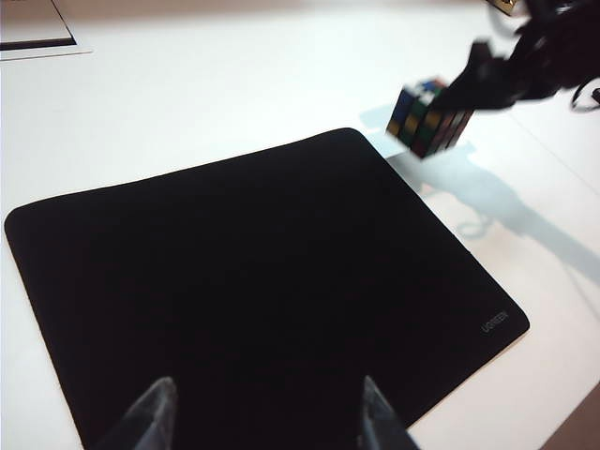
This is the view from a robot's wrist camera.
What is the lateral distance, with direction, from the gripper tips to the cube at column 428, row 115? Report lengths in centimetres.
Right by 12.6 cm.
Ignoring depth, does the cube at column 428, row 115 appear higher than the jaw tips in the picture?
Yes.
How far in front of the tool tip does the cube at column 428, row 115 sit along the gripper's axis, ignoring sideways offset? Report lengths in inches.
14.2 in.
